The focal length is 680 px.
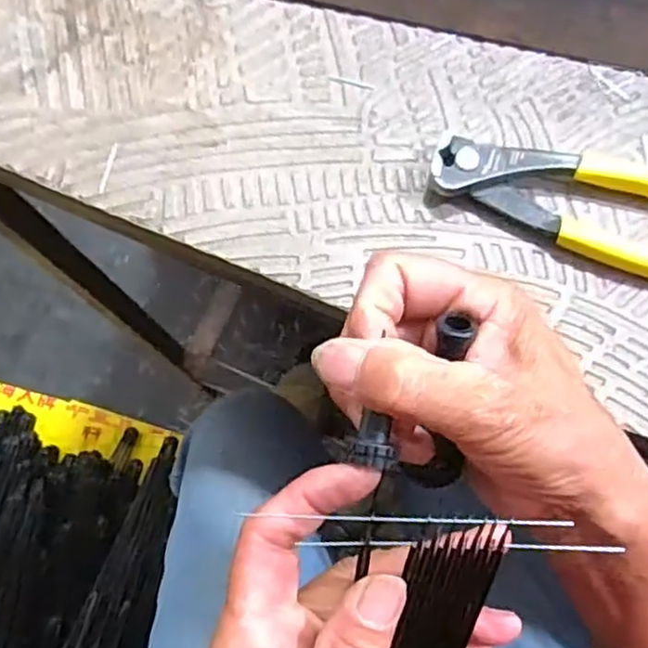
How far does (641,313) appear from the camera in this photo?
292 millimetres

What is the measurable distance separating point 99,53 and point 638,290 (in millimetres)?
277

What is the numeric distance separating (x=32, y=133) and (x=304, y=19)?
14.0cm

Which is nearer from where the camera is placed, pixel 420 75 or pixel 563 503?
pixel 563 503

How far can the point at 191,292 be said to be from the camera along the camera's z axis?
3.902ft

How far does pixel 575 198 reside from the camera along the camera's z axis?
0.31 meters

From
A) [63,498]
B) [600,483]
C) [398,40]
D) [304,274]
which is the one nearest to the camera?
[600,483]

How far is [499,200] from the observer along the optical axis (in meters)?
0.31

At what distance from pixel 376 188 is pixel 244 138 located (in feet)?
0.22

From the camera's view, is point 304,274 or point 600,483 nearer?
point 600,483

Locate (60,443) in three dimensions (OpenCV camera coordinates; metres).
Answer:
(-0.404, 0.192, 1.090)

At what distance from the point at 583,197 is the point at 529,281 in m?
0.05

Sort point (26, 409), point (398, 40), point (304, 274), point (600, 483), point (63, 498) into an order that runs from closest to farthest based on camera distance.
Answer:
point (600, 483) → point (304, 274) → point (398, 40) → point (63, 498) → point (26, 409)

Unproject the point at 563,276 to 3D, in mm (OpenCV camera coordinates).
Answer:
(108, -20, 300)

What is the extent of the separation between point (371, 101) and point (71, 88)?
14.3 cm

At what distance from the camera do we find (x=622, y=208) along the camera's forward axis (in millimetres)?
309

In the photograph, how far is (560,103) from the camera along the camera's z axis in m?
0.33

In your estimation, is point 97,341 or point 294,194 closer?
point 294,194

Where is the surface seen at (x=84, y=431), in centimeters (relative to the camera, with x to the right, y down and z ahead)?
(-36.4, 17.2, 108.3)

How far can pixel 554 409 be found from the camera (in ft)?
0.68

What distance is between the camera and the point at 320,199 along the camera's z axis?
0.32 m

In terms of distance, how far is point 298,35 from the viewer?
354mm

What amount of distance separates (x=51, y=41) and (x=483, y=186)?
0.22 m
